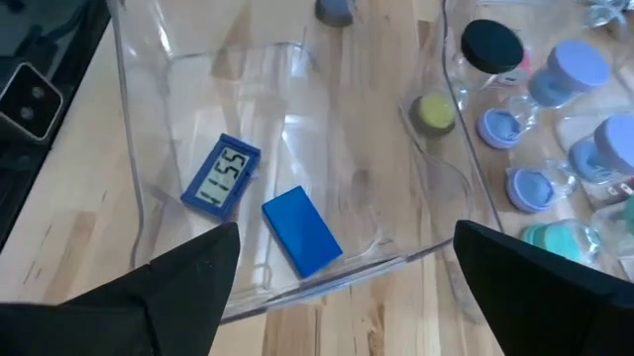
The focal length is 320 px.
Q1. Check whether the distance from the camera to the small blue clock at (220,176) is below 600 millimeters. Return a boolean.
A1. true

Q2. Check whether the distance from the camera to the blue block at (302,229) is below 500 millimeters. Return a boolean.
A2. true

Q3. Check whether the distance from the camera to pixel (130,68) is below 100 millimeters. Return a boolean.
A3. false

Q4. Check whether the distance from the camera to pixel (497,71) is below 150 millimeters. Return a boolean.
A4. false

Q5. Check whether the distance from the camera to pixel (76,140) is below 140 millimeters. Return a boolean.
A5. false

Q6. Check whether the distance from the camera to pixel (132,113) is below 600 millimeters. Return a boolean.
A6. true

